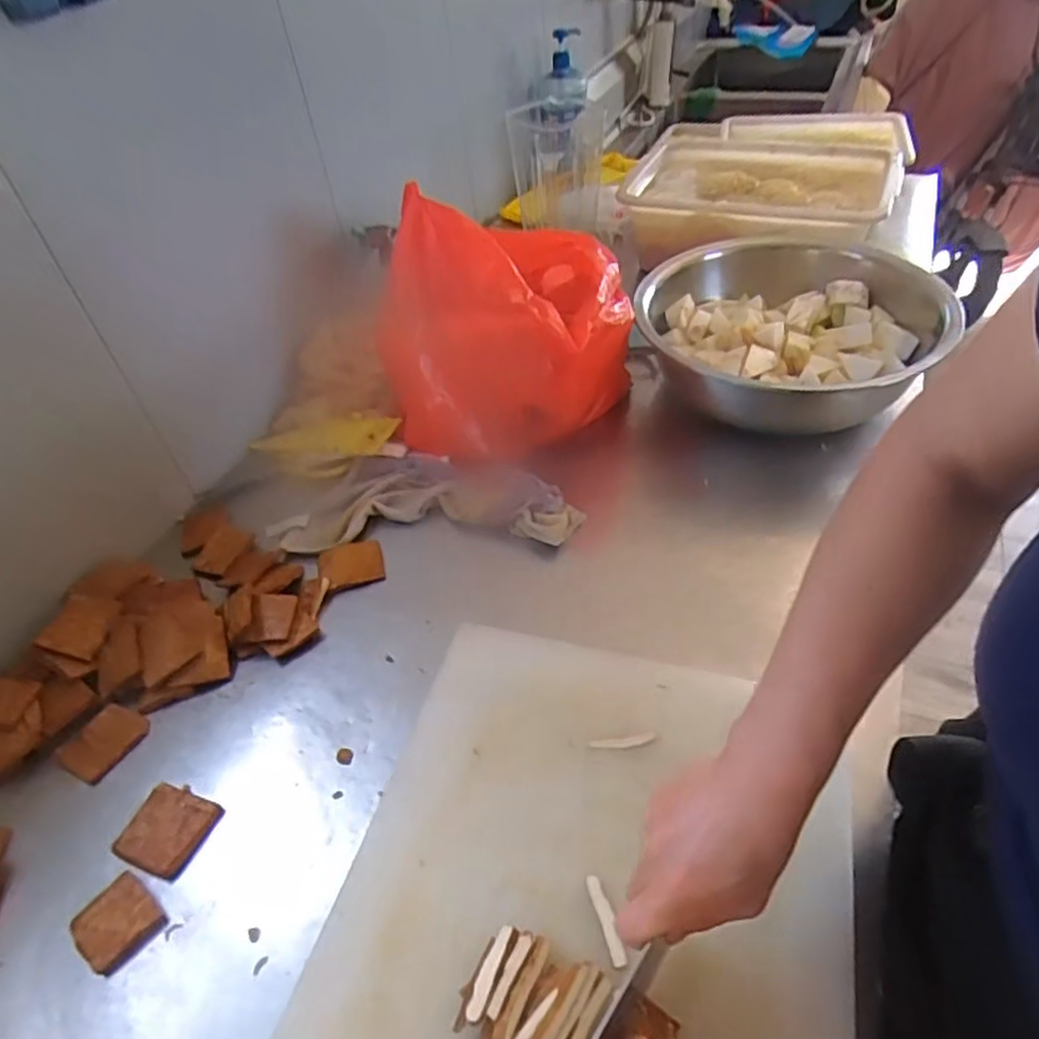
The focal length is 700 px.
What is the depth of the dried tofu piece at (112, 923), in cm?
51.7
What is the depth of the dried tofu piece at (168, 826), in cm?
56.0
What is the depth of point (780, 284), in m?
0.823
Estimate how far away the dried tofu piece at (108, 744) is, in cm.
62.7
